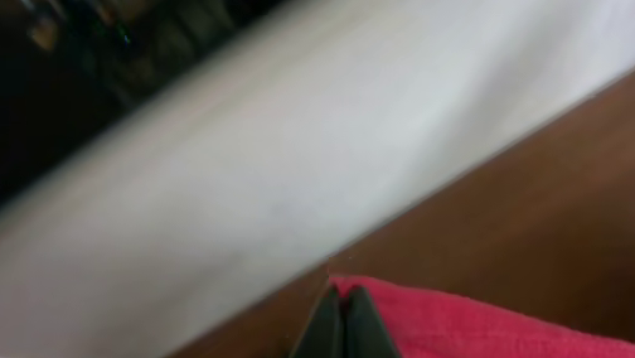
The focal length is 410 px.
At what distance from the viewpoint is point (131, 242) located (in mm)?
588

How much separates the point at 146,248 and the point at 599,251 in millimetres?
618

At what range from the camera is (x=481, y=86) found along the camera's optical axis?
0.563m

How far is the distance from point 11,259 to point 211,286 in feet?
0.892

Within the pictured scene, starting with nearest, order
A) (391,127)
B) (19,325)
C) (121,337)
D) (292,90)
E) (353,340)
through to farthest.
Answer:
(353,340) < (292,90) < (391,127) < (19,325) < (121,337)

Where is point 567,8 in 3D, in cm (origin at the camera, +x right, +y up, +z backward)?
(33.3, 22.7, -50.7)

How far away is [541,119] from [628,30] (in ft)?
0.574

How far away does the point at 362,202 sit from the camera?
0.665 m

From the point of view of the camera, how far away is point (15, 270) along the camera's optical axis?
0.565 m

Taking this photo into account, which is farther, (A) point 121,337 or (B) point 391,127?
(A) point 121,337

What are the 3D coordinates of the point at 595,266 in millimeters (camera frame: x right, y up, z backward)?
(361, -114, -505)

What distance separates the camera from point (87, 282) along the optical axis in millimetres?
618

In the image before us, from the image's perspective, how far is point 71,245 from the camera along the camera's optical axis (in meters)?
0.562

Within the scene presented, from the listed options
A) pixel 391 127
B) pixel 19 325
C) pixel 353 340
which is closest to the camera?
pixel 353 340

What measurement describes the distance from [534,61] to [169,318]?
718 mm

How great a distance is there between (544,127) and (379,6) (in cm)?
38.1

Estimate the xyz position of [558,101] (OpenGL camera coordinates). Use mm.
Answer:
(392, 126, -628)

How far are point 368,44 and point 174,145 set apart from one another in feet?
0.849

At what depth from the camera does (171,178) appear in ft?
1.743

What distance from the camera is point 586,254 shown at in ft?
1.701

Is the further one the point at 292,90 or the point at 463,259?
the point at 463,259

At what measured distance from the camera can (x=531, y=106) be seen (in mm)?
618

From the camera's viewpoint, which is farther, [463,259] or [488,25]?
[463,259]
